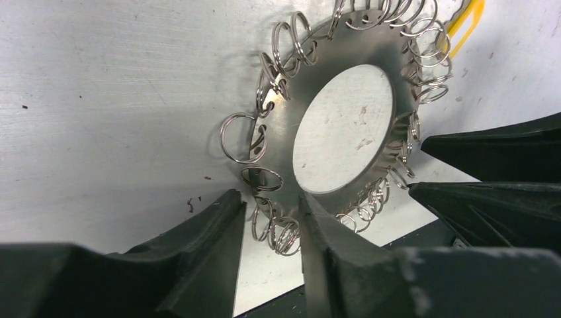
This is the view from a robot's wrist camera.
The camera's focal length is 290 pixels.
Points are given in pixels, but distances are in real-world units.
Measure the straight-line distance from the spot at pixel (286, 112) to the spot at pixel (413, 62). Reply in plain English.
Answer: Between the spot at pixel (286, 112) and the spot at pixel (413, 62), the distance is 99 mm.
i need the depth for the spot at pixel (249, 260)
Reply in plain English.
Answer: The camera is separated from the spot at pixel (249, 260) by 185 mm.
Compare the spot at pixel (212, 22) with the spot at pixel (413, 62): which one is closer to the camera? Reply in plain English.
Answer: Between the spot at pixel (212, 22) and the spot at pixel (413, 62), the one more in the foreground is the spot at pixel (212, 22).
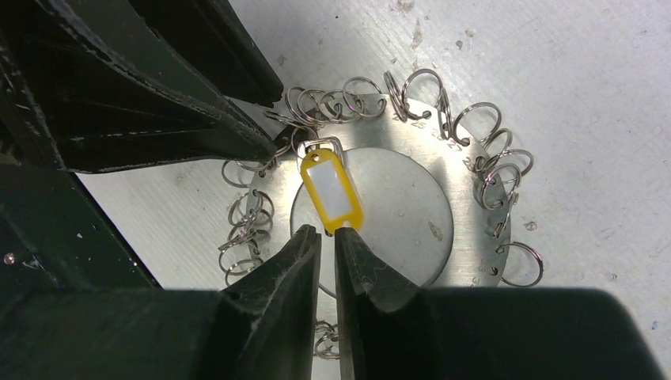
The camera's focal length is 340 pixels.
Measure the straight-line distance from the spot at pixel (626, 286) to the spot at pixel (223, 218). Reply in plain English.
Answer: Between the spot at pixel (626, 286) and the spot at pixel (223, 218), the distance is 210 mm.
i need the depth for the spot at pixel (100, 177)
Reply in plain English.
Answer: The camera is separated from the spot at pixel (100, 177) by 219 mm.
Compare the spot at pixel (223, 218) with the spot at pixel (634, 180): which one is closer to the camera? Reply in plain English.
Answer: Between the spot at pixel (223, 218) and the spot at pixel (634, 180), the one more in the foreground is the spot at pixel (634, 180).
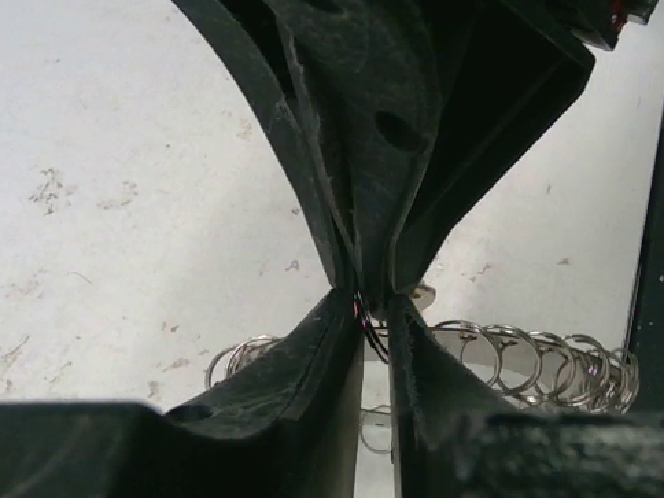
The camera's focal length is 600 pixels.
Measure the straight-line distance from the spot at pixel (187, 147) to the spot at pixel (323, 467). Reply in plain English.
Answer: Between the spot at pixel (187, 147) and the spot at pixel (323, 467), the distance is 345 mm.
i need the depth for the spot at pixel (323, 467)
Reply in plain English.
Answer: The camera is separated from the spot at pixel (323, 467) by 76 mm.
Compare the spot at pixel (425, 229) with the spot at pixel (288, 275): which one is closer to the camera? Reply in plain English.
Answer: Between the spot at pixel (425, 229) and the spot at pixel (288, 275), the one more in the foreground is the spot at pixel (425, 229).
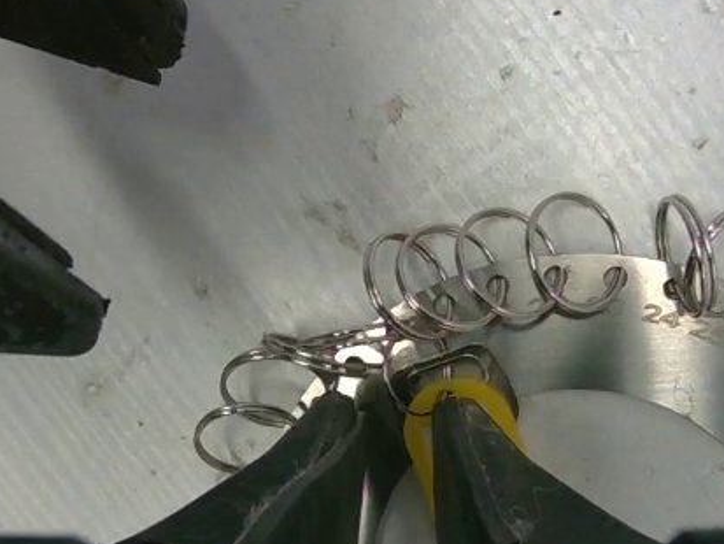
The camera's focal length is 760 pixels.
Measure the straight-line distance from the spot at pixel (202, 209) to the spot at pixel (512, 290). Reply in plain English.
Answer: Between the spot at pixel (202, 209) and the spot at pixel (512, 290), the distance is 69 mm.
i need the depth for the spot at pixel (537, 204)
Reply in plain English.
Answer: The camera is separated from the spot at pixel (537, 204) by 151 mm.
